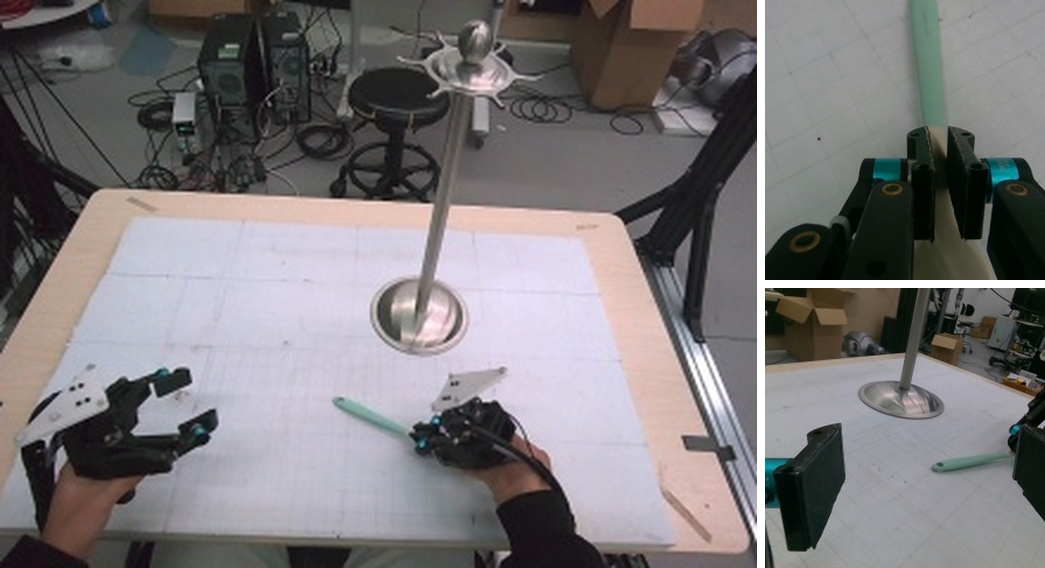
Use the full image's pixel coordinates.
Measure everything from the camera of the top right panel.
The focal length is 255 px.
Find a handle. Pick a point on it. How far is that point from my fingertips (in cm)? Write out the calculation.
Where the fingertips would meet: at (931, 154), depth ≈ 11.2 cm
Handle: at (928, 57), depth ≈ 13.9 cm
Ahead = object depth − fingertip depth = 13.9 − 11.2 = 2.7 cm
Right of the fingertips ≈ 0.0 cm
Down from the fingertips ≈ -5.1 cm
Straight-line distance = √(ahead² + right² + down²) = √(2.7² + 0.0² + (-5.1)²) = 5.8 cm
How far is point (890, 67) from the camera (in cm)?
14.0
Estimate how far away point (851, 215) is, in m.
0.07
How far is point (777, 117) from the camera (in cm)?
13.4
